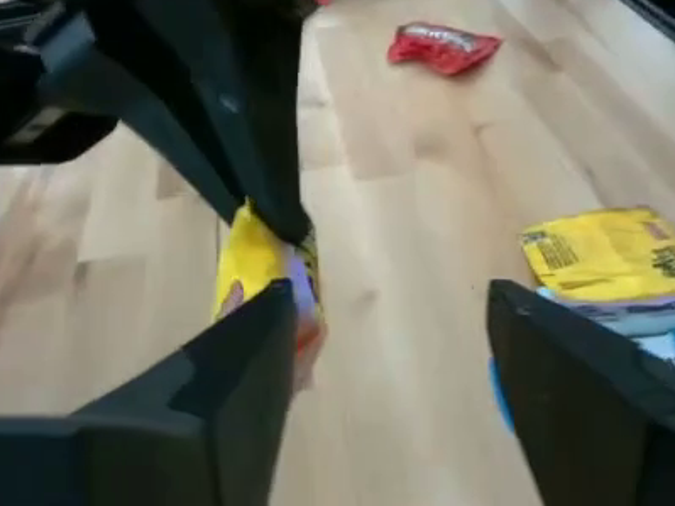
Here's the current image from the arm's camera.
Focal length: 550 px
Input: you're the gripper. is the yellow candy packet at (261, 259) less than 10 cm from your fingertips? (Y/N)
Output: Y
